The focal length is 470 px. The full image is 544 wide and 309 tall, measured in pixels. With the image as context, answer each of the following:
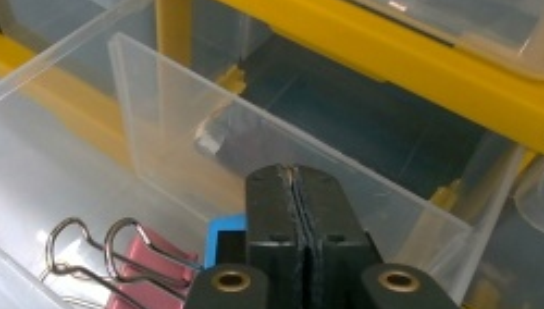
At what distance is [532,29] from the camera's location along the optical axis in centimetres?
10.9

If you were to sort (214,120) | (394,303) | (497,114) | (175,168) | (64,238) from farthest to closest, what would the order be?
(64,238) > (175,168) > (214,120) > (497,114) > (394,303)

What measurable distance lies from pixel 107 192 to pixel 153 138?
6.8cm

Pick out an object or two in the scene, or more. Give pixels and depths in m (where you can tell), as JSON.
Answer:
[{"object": "pink clip", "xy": [142, 292]}, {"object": "blue clip", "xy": [223, 238], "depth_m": 0.095}, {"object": "clear drawer", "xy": [3, 186]}]

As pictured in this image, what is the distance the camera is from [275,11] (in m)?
0.134

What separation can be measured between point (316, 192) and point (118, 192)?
148 millimetres

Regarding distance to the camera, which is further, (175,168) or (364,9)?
(175,168)

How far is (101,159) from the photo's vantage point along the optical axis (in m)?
0.230

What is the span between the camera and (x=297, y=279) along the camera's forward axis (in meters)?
0.080

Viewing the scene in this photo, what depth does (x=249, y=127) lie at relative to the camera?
13.0 centimetres

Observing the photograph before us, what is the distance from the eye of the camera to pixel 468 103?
0.396 ft

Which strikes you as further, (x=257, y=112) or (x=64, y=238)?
(x=64, y=238)

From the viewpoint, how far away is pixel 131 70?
0.476ft

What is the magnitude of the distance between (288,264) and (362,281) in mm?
14

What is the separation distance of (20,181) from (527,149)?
20.6cm

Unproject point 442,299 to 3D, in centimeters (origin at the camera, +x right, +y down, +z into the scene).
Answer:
(2.4, 2.1, 6.7)

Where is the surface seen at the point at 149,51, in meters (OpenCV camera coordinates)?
(-0.036, -0.030, 0.137)

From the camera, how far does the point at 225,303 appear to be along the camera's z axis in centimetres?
6.6
